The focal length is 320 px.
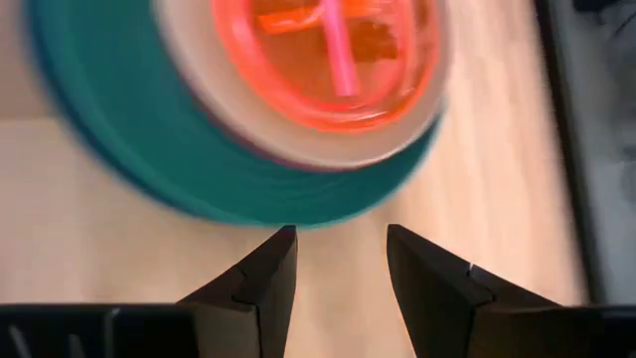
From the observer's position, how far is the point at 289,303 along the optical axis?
8.9 cm

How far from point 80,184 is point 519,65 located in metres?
0.462

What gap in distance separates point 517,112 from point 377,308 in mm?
292

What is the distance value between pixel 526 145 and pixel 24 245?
0.478 meters

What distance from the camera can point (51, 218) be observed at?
19.0 cm

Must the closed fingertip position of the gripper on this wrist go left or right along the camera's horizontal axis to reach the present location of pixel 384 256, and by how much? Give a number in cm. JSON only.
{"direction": "right", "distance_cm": 4.8}

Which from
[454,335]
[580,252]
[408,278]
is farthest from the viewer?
[580,252]

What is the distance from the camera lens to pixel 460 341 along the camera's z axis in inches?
2.53

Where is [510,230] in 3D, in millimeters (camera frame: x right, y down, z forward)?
(219, 56, 363)

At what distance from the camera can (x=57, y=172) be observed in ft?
0.636

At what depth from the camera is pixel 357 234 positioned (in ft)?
0.903

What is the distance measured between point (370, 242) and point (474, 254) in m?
0.133

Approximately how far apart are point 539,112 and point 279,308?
0.454 metres

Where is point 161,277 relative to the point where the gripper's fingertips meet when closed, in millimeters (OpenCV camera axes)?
(-113, 45, 101)

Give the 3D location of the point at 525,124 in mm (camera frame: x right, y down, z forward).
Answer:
(255, -68, 392)

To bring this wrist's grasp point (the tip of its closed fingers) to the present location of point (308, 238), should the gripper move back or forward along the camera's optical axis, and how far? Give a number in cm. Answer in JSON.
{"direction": "forward", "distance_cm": 14.7}

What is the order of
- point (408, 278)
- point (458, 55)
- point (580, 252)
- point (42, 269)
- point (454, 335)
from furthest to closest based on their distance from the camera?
point (580, 252) → point (458, 55) → point (42, 269) → point (408, 278) → point (454, 335)

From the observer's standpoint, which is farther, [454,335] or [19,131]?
[19,131]

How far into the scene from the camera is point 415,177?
0.314m

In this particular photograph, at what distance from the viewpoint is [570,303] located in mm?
386

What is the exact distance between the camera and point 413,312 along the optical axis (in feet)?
0.279

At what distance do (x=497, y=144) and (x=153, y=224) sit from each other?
359mm

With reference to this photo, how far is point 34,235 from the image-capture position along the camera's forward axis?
0.611ft

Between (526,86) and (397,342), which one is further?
(526,86)

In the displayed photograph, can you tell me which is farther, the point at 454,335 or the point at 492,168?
the point at 492,168

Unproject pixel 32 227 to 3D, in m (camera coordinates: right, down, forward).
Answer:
(-0.167, 0.027, 0.187)

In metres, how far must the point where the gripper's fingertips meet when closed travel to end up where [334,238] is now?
0.159
